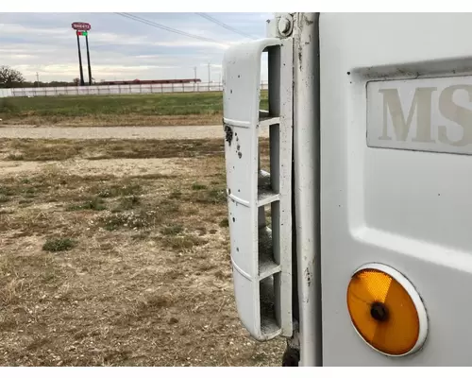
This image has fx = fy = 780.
What's the range from the camera to the amber reflector lens?
roughly 64.3 centimetres

Point (17, 324) is how far from the camera?
roughly 72.2 centimetres

If I'm looking through this camera, how far away is point (349, 238)?
roughly 64.5 centimetres

Is it more than 130 centimetres from the camera to point (362, 160)? Return a boolean.
false

Estimate the real-world distance between the amber reflector lens at (382, 312) and point (271, 95).
roughly 20.2 centimetres

In this photo, does point (271, 95) lie less than 120 centimetres from the point the shot was taken from? Return a boolean.
true

